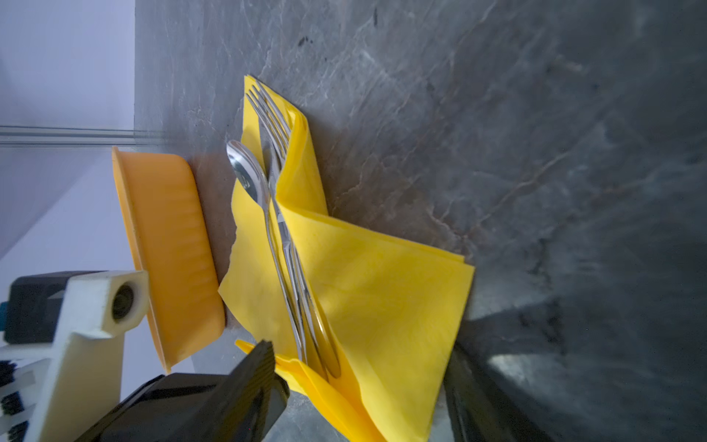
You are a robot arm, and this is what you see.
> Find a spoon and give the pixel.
(245, 172)
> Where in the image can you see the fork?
(271, 115)
